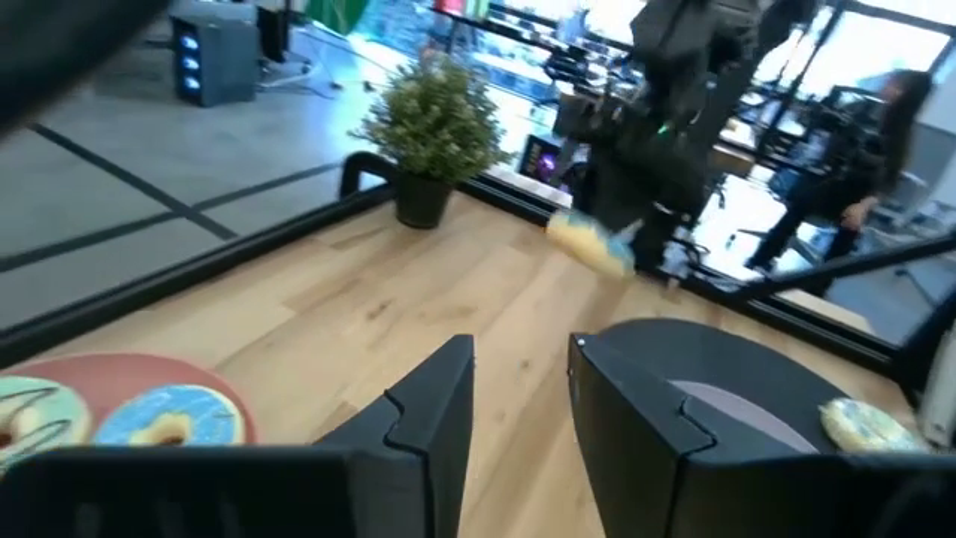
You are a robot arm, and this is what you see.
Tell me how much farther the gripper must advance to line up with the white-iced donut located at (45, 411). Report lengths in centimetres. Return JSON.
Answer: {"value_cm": 13.5}
